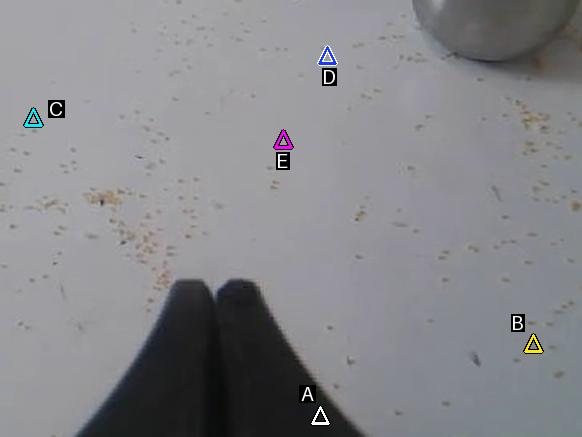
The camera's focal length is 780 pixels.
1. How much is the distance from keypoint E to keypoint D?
6.5 cm
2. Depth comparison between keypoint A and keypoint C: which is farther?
keypoint C
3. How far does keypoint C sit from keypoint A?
27.4 cm
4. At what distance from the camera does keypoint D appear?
37.1 cm
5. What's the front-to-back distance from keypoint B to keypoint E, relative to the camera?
5.7 cm
